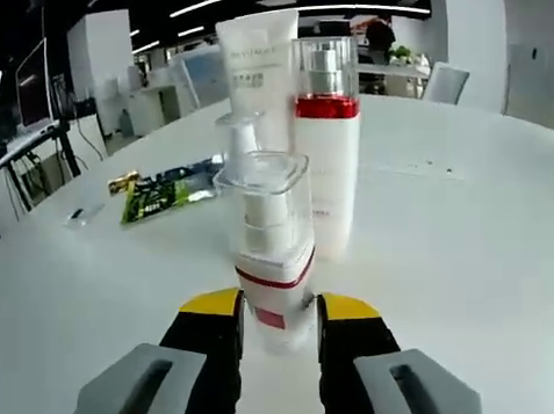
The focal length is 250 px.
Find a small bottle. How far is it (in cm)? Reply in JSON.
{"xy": [325, 63], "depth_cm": 13.1}
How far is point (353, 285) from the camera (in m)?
0.168
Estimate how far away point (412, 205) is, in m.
0.243
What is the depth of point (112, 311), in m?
0.151
